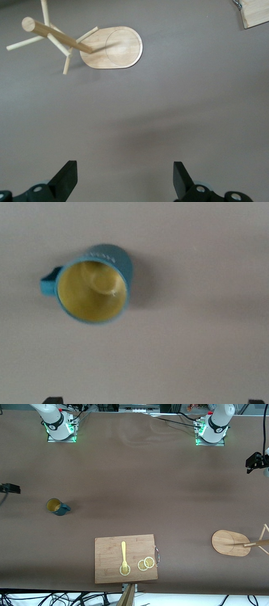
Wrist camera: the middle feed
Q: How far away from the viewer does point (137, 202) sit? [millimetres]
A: Approximately 410 mm
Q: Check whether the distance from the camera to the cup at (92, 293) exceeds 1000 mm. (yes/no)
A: No
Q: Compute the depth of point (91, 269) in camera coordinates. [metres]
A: Approximately 0.453 m
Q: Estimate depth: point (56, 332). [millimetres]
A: Approximately 499 mm
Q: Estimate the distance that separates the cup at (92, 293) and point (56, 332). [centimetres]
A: Approximately 9.2 cm
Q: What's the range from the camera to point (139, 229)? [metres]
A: Approximately 0.423 m
